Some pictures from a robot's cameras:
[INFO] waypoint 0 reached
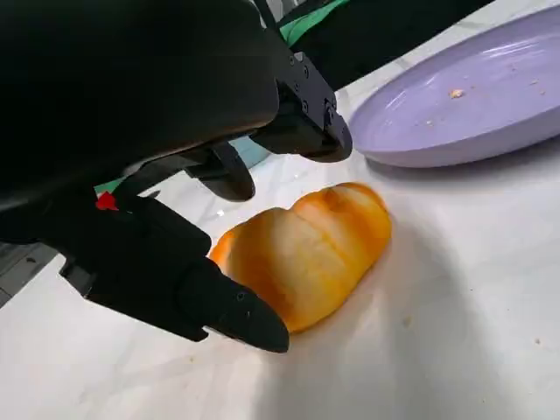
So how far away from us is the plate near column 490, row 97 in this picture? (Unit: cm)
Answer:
24.4cm
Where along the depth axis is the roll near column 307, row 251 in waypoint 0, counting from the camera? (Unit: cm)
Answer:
14.8cm
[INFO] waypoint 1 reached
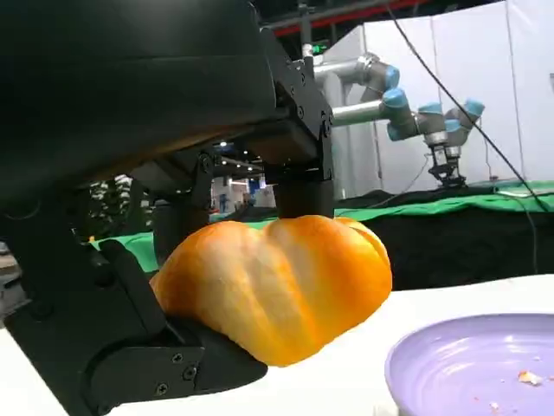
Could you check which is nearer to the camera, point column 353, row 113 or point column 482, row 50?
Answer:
point column 353, row 113
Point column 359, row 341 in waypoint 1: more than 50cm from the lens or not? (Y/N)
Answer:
N
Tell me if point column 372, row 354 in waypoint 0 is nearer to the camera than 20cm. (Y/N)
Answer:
Y
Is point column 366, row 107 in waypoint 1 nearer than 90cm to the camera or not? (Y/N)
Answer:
N
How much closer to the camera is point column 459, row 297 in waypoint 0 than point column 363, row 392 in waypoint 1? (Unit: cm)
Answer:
10.2cm
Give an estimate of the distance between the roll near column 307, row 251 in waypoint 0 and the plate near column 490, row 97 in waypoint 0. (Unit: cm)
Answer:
19.4cm
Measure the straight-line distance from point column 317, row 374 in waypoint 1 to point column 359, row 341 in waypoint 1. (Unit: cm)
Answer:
7.0cm
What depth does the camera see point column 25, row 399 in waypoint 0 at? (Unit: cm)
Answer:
25.5cm
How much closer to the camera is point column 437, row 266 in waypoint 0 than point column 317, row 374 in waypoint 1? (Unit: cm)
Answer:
11.5cm
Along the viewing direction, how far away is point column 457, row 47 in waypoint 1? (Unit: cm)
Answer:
178.5cm
